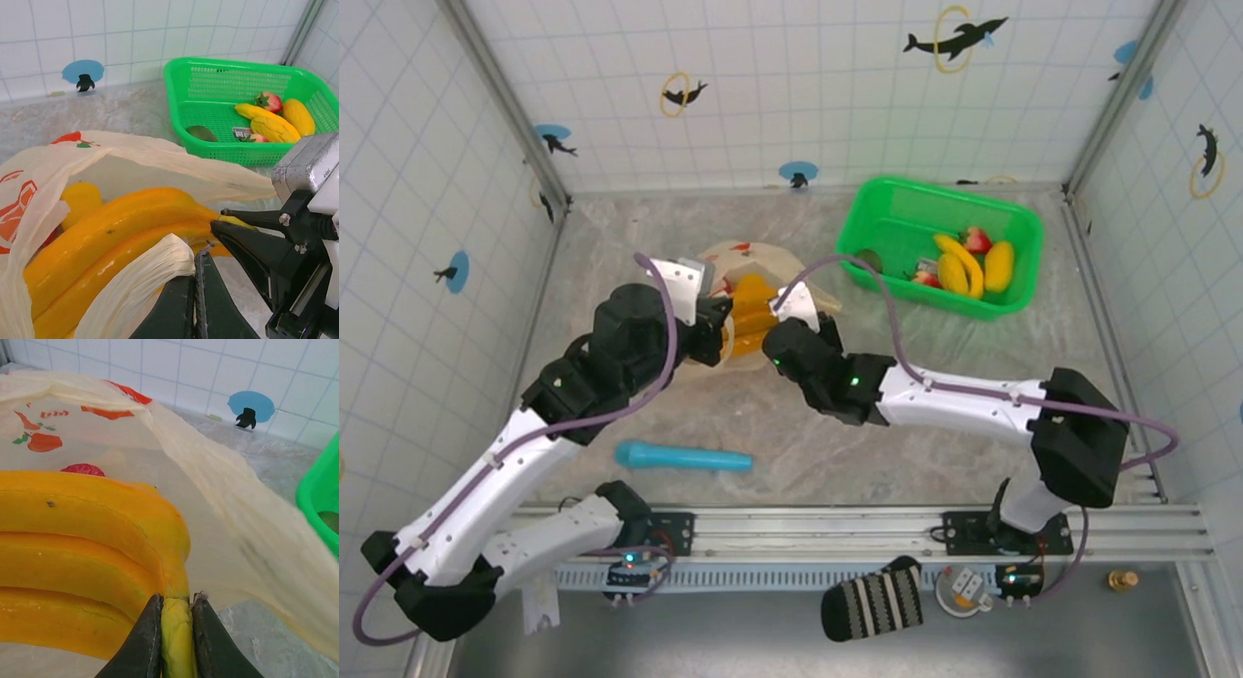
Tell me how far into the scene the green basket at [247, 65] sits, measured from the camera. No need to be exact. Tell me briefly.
It's roughly 61 centimeters from the lens.

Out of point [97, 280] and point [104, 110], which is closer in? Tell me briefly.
Point [97, 280] is nearer the lens.

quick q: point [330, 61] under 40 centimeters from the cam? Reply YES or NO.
NO

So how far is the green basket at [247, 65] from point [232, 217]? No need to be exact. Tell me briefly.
My estimate is 49 centimeters.

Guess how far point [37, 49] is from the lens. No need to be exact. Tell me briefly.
It's about 55 centimeters away.

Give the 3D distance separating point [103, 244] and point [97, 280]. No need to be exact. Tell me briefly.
Somewhere around 3 centimeters.

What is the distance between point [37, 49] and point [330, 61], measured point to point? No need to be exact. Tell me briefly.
About 75 centimeters, straight-line.

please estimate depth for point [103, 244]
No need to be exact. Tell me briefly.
That's 24 centimeters.

